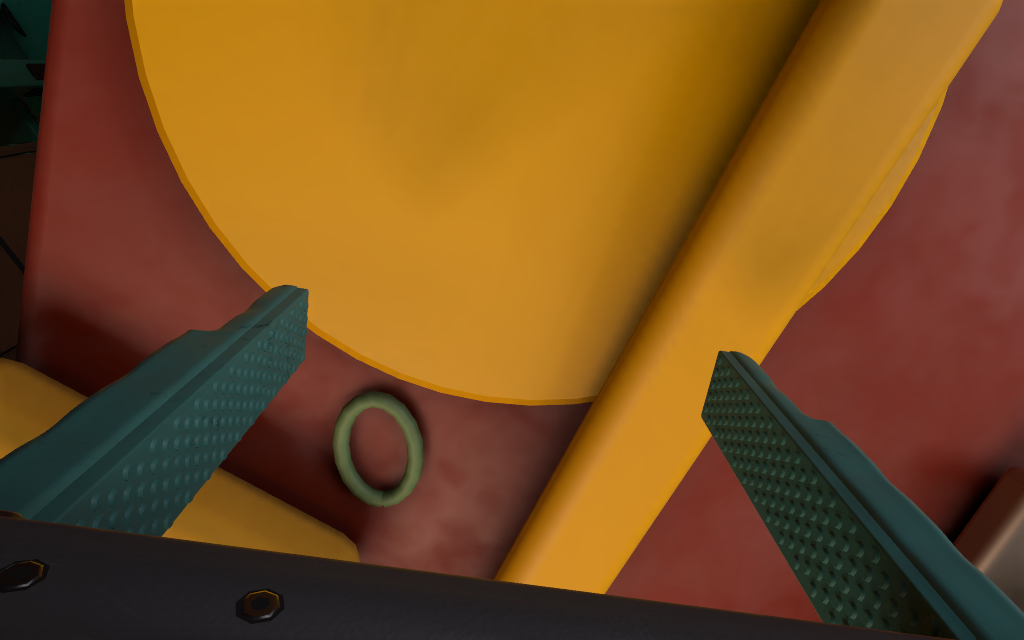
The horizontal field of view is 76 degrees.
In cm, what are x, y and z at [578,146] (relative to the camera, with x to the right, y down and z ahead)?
(2.5, -6.6, 24.9)

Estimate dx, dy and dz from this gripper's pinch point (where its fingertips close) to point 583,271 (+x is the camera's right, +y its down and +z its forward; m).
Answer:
(0.029, -0.031, 0.059)

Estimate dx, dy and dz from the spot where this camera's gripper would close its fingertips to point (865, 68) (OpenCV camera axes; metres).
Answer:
(0.111, -0.090, -0.004)

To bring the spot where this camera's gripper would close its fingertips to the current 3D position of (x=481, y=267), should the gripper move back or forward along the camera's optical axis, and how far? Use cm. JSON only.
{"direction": "forward", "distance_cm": 5.8}

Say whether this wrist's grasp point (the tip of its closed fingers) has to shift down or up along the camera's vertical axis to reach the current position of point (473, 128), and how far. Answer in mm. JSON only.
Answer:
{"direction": "up", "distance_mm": 83}

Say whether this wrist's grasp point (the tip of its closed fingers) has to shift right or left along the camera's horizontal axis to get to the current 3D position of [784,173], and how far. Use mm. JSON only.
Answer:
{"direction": "right", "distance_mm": 91}

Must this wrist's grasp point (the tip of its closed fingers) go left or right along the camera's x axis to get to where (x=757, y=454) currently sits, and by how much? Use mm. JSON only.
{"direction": "right", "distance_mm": 63}

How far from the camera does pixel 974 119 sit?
0.268 m

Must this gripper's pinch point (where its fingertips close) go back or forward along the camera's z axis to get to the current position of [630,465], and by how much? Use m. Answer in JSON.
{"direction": "forward", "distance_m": 0.063}

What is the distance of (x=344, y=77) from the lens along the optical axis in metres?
0.240

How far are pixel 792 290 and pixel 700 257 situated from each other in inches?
1.43

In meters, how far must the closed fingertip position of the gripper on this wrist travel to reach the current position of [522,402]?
0.088

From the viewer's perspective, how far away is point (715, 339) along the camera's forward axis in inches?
9.69

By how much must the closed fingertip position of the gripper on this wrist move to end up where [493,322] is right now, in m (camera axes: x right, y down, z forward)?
(-0.007, -0.010, 0.066)

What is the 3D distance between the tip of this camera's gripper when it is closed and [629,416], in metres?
0.076

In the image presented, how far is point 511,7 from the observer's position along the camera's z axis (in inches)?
9.14

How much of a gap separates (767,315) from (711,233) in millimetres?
39

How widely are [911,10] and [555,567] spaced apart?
0.249m

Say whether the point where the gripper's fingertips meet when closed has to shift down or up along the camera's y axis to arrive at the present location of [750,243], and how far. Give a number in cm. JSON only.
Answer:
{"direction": "up", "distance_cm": 3.8}

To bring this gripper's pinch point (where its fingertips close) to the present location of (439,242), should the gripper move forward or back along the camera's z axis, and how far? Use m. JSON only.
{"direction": "forward", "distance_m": 0.054}
